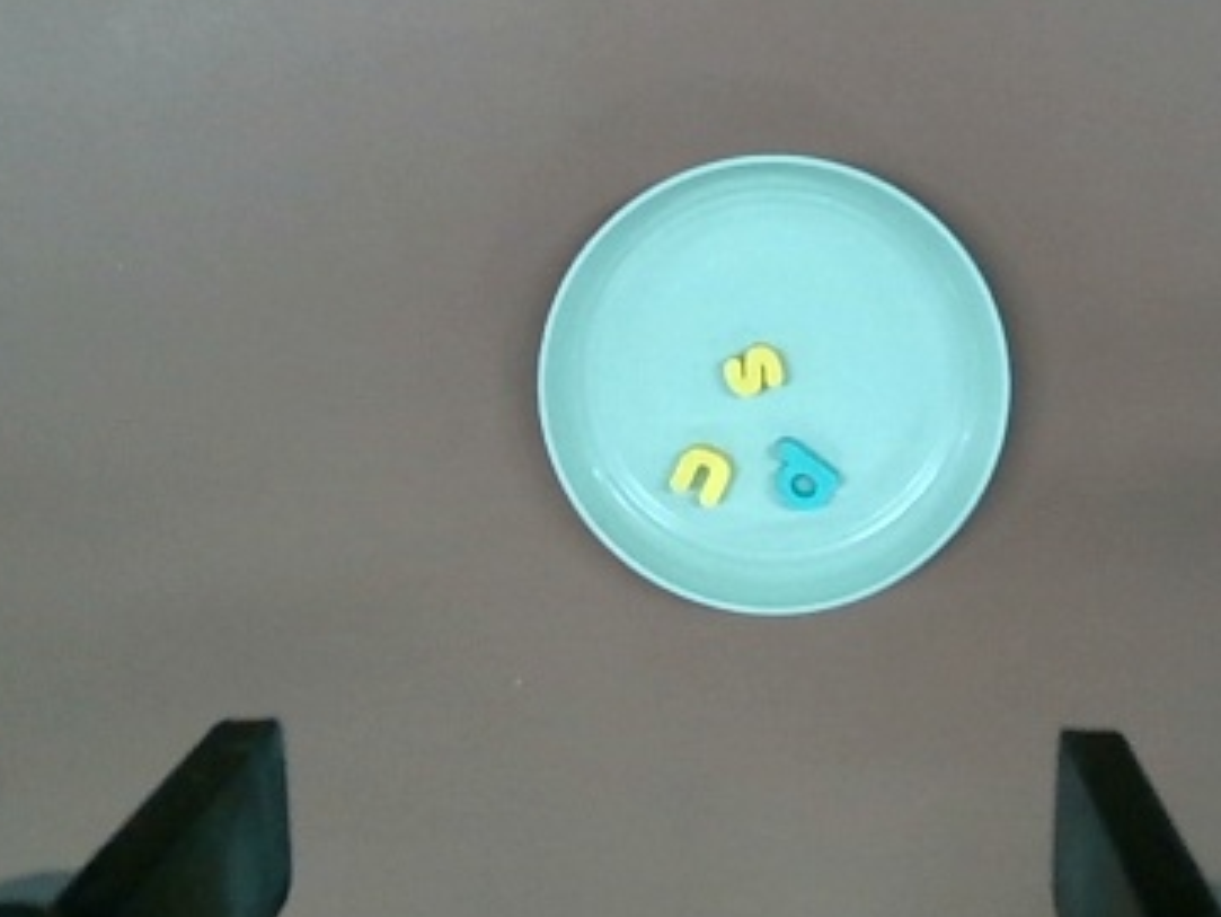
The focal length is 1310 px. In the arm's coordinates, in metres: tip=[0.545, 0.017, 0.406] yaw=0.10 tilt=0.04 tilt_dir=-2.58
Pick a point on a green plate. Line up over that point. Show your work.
Green plate: at (897, 275)
Where the gripper would land: (770, 295)
Error right in the image ≈ 0.054 m
Error up in the image ≈ 0.009 m
Image right, in the arm's axes = (cos(yaw), sin(yaw)) = (cos(0.10), sin(0.10)) = (0.995, 0.100)
Image up, in the arm's axes = (-sin(yaw), cos(yaw)) = (-0.100, 0.995)
Move = error right × image right + error up × image up = 0.054 × (0.995, 0.100) + 0.009 × (-0.100, 0.995) = (0.053, 0.014) m
Goal = tip + move = (0.545, 0.017) + (0.053, 0.014) = (0.598, 0.031) m
Distance to move = √(0.053² + 0.014²) = 0.055 m
Lined up before moving (within 0.02 m)? 0.055 ≥ 0.02, so no
